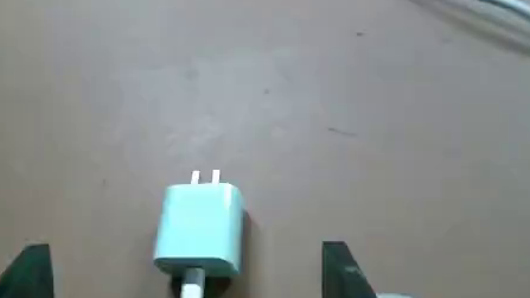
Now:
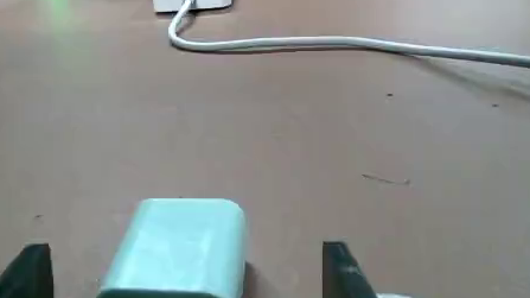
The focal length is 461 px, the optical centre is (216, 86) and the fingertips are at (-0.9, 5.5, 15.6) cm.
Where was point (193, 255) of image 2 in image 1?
[208, 232]
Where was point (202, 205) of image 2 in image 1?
[210, 192]
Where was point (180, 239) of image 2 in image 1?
[199, 220]
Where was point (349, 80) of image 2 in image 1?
[329, 15]
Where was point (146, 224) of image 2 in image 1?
[173, 208]
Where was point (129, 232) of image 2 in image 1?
[164, 215]
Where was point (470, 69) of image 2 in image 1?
out of view
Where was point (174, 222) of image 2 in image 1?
[194, 207]
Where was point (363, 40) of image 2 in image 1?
out of view
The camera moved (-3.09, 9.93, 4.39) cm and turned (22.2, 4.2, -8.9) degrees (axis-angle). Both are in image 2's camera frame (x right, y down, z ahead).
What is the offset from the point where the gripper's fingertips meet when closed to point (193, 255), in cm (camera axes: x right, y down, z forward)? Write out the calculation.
Match in image 1: (208, 232)
Lens distortion: small
With the camera's turn undone = (208, 232) rotated by (-22.2, -4.2, 8.9) degrees = (123, 464)
Disparity in y = 464 − 255 = 209 px
Pixels from centre = 464 − 86 = 378 px
Depth = (focal length × move down − pixels from centre × move ahead) ÷ disparity = (461 × 9.93 − 378 × 4.39) ÷ 209 = (4577.73 − 1659.42) ÷ 209 = 2918.31 ÷ 209 = 14.0 cm
Right of the camera = (x − centre x) × depth ÷ focal length = (193 − 216) × 14.0 ÷ 461 = -0.7 cm
Down from the camera = (y − centre y) × depth ÷ focal length = (255 − 86) × 14.0 ÷ 461 = 5.1 cm
Offset = (right, down, depth) − fingertips = (-0.7, 5.1, 14.0) − (-0.9, 5.5, 15.6) = (0.2, -0.4, -1.6) cm
Is that point where the fingertips would close? yes
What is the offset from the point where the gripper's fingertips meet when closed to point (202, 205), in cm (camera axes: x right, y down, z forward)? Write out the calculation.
Match in image 1: (210, 192)
Lens distortion: small
With the camera's turn undone = (210, 192) rotated by (-22.2, -4.2, 8.9) degrees = (136, 405)
Disparity in y = 405 − 205 = 200 px
Pixels from centre = 405 − 86 = 319 px
Depth = (focal length × move down − pixels from centre × move ahead) ÷ disparity = (461 × 9.93 − 319 × 4.39) ÷ 200 = (4577.73 − 1400.41) ÷ 200 = 3177.32 ÷ 200 = 15.9 cm
Right of the camera = (x − centre x) × depth ÷ focal length = (202 − 216) × 15.9 ÷ 461 = -0.5 cm
Down from the camera = (y − centre y) × depth ÷ focal length = (205 − 86) × 15.9 ÷ 461 = 4.1 cm
Offset = (right, down, depth) − fingertips = (-0.5, 4.1, 15.9) − (-0.9, 5.5, 15.6) = (0.4, -1.4, 0.3) cm
Is that point where the fingertips would close? maybe
